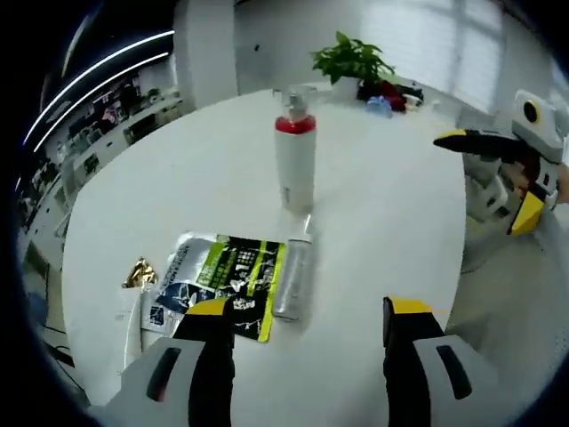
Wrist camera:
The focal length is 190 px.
what's the camera-frame offset from the white bottle near (295, 126) to the potted plant near (352, 62) (left/right, up/down, forward/back)? In centimetres, please. A rough figure will do. Count left and up and forward as positive. Return JSON.
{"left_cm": -22, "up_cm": 57, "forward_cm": 40}
Is the 10 cm opening of the gripper too small for the white bottle? Return JSON.
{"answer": false}
